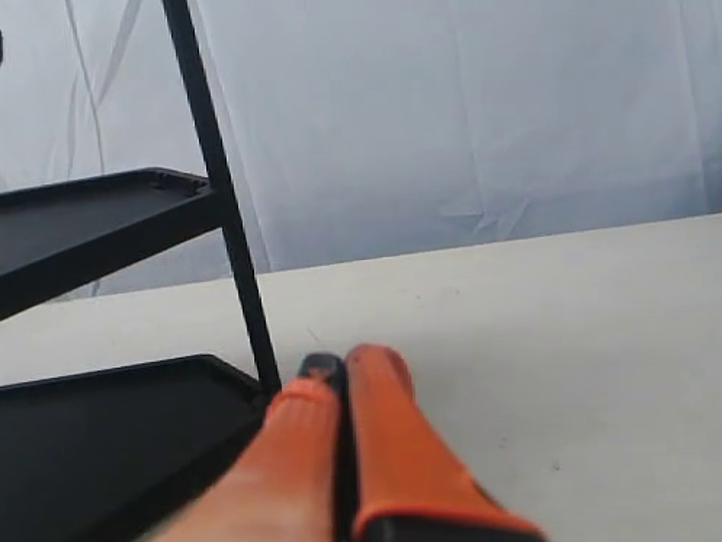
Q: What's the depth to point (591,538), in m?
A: ~0.370 m
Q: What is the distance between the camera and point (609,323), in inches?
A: ~21.0 in
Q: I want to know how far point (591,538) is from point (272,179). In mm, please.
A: ~475 mm
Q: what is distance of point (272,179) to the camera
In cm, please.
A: ~73.4 cm
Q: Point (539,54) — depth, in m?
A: ~0.644 m
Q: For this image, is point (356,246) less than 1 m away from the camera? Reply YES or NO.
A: YES
